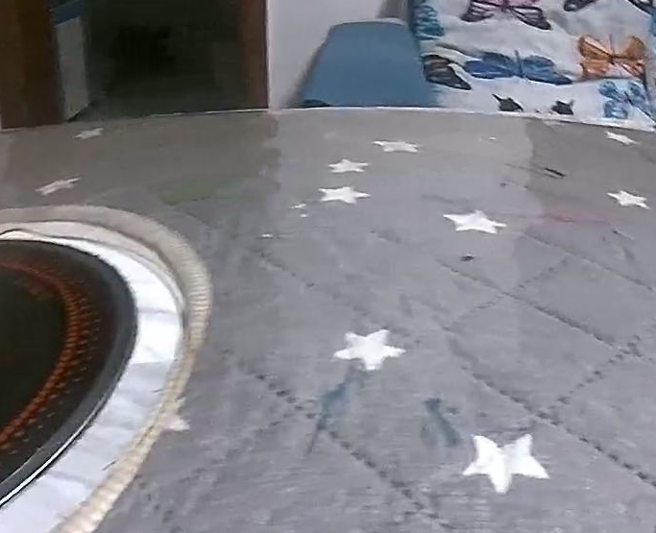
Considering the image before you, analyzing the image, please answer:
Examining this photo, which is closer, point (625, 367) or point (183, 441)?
point (183, 441)

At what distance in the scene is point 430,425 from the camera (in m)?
0.204

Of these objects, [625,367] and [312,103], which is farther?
[312,103]

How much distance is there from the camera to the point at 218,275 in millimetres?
295

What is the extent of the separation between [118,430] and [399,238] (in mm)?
159

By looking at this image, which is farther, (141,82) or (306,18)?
(141,82)

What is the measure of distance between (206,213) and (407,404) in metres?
0.179

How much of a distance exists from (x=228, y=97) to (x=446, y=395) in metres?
3.156

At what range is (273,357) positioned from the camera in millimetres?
240

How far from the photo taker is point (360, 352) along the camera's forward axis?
0.240m

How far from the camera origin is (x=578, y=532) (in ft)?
0.535

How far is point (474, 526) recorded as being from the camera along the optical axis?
168mm

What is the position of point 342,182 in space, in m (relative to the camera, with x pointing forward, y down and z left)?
(0.388, -0.046, -0.007)

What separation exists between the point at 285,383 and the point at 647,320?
14.0 centimetres

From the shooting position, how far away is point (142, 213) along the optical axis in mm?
364

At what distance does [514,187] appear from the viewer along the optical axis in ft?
1.246

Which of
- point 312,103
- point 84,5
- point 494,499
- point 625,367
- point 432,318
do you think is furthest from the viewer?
point 84,5

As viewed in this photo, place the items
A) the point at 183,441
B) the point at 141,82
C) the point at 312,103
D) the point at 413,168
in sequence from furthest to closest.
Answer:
the point at 141,82, the point at 312,103, the point at 413,168, the point at 183,441

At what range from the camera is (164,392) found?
0.226 metres

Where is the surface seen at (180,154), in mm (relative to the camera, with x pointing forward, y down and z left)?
(446, -73, 94)

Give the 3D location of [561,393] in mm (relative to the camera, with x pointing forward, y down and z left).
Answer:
(216, 39, -74)

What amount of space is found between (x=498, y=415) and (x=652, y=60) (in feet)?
5.645

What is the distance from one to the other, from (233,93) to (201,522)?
10.692 ft
